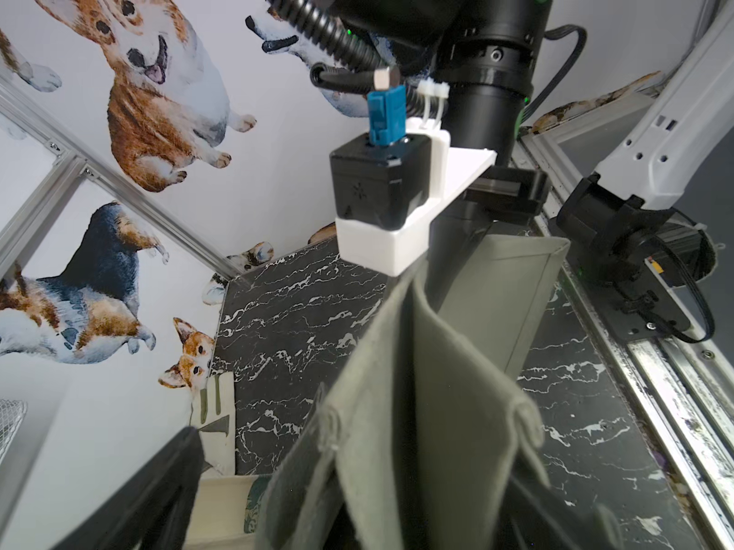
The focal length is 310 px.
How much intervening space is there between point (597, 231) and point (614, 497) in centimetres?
26.3

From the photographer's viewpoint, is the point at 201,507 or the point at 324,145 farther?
the point at 324,145

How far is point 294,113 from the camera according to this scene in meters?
0.564

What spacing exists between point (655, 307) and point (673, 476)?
0.172 meters

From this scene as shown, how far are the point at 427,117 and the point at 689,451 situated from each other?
438 millimetres

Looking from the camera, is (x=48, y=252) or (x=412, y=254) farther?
(x=48, y=252)

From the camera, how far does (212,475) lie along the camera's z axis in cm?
54.1

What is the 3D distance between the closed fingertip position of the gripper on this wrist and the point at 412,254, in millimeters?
72

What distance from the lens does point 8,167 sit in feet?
1.478

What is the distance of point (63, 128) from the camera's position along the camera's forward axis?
20.40 inches

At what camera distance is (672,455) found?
1.171 ft

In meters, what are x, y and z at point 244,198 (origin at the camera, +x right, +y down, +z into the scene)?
(-0.291, -0.168, 0.691)

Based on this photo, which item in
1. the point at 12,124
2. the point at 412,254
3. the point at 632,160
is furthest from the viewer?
the point at 12,124

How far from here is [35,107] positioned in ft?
1.586

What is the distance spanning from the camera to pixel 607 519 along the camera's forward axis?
350 mm

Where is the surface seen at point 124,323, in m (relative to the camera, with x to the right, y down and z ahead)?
(-0.484, 0.090, 0.565)

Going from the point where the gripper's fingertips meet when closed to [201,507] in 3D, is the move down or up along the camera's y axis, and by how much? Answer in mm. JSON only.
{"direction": "down", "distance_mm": 185}

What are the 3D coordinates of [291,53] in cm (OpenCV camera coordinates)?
(-12.6, -34.3, 49.1)

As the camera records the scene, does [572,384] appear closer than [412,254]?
No

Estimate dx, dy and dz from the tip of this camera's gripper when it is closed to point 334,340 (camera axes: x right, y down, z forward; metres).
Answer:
(-0.057, 0.069, 0.497)

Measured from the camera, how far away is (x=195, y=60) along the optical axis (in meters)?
0.478

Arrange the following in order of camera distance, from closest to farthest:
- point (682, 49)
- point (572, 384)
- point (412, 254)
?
point (412, 254)
point (572, 384)
point (682, 49)

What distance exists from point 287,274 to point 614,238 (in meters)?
0.598

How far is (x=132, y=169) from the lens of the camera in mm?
600

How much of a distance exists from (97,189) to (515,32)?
76.4cm

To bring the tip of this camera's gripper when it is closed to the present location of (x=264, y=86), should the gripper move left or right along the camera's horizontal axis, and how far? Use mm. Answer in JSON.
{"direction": "left", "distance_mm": 173}

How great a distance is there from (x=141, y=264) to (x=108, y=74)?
0.343 m
